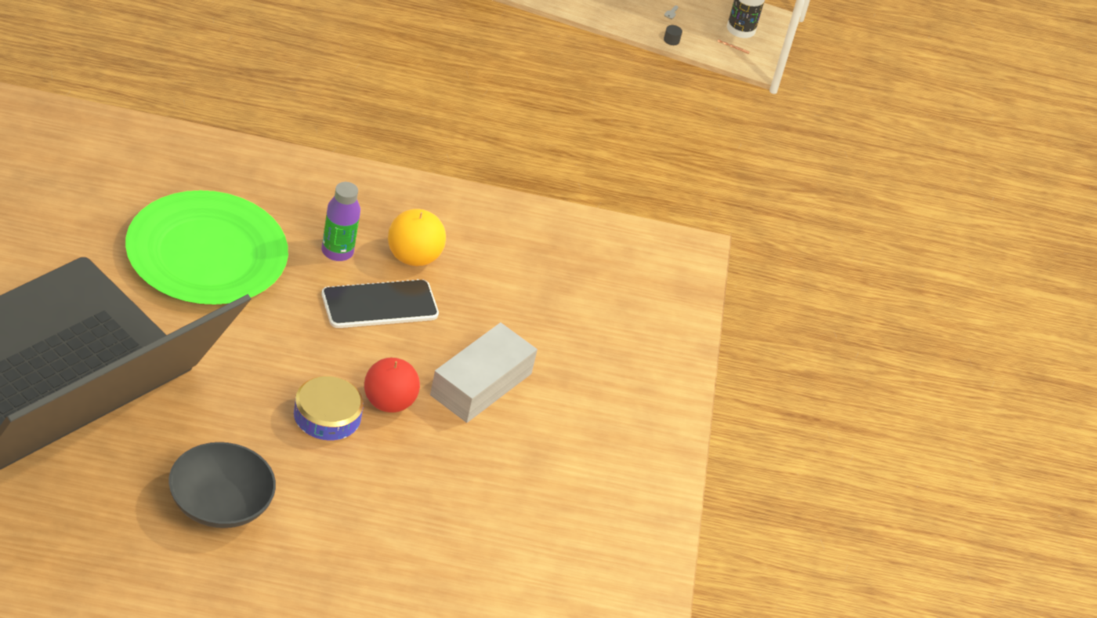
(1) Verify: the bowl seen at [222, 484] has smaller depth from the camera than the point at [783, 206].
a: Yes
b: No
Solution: a: Yes
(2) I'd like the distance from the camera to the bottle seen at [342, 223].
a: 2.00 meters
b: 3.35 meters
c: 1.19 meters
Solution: b: 3.35 meters
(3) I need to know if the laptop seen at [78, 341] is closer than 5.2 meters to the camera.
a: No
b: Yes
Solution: b: Yes
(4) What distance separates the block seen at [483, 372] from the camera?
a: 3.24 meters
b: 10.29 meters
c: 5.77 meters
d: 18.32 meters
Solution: a: 3.24 meters
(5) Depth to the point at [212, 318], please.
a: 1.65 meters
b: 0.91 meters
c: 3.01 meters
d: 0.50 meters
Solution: c: 3.01 meters
